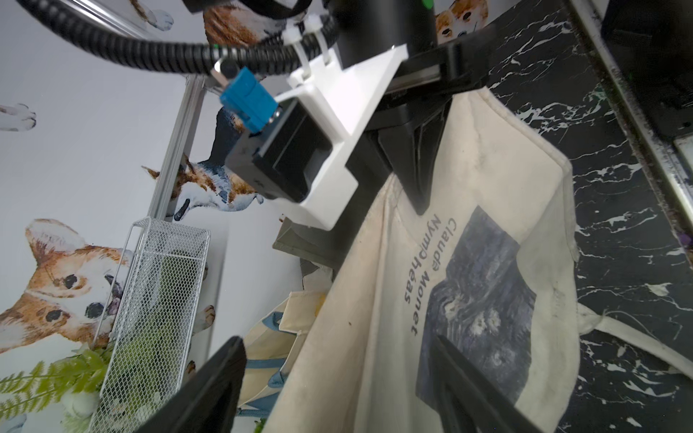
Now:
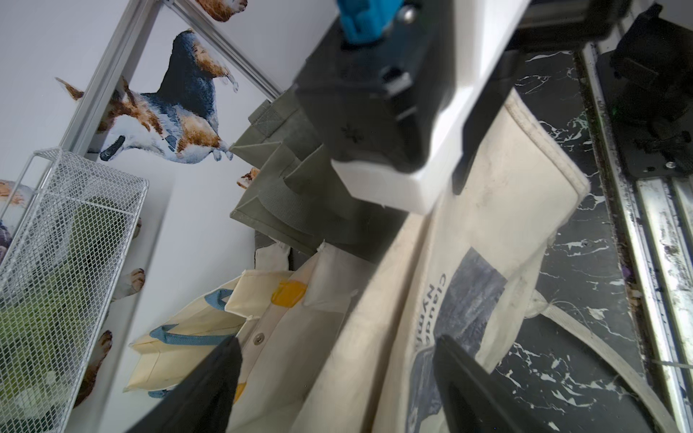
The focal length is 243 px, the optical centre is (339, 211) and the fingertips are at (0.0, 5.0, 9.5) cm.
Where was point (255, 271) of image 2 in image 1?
[300, 292]
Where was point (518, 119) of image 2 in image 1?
[495, 108]
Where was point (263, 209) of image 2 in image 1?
[298, 237]
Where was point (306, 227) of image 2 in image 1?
[335, 247]
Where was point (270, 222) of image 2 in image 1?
[306, 248]
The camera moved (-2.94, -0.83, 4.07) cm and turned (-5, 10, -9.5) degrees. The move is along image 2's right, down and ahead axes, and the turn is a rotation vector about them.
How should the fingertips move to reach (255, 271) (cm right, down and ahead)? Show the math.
Match in image 1: (300, 292)
Lens distortion: small
With the camera's turn undone = (300, 292) rotated by (5, -10, 9.5) degrees = (245, 261)
Disparity in x = 245 - 255 = -10 px
Pixels from centre = 245 - 339 = -94 px
Depth = (focal length * move right - pixels from centre * move ahead) / disparity = (243 * (-2.94) - (-94) * 4.07) / (-10) = (-714.42 - (-382.58)) / (-10) = -331.84 / (-10) = 33.2 cm
Right of the camera: about -11.4 cm
Down from the camera: about 7.7 cm
From the fingertips = (right, down, depth) - fingertips = (-11.4, 7.7, 33.2) - (0.0, 5.0, 9.5) = (-11.4, 2.7, 23.7) cm
Between the fingers? no
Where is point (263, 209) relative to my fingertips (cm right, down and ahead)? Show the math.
Match in image 1: (298, 237)
Lens distortion: small
With the camera's turn undone = (298, 237) rotated by (5, -10, 9.5) degrees = (251, 205)
Disparity in x = 251 - 263 = -12 px
Pixels from centre = 251 - 339 = -88 px
Depth = (focal length * move right - pixels from centre * move ahead) / disparity = (243 * (-2.94) - (-88) * 4.07) / (-12) = (-714.42 - (-358.16)) / (-12) = -356.26 / (-12) = 29.7 cm
Right of the camera = (x - centre x) * depth / focal length = (263 - 339) * 29.7 / 243 = -9.3 cm
Down from the camera = (y - centre y) * depth / focal length = (209 - 211) * 29.7 / 243 = -0.2 cm
From the fingertips = (right, down, depth) - fingertips = (-9.3, -0.2, 29.7) - (0.0, 5.0, 9.5) = (-9.3, -5.2, 20.2) cm
Between the fingers? no
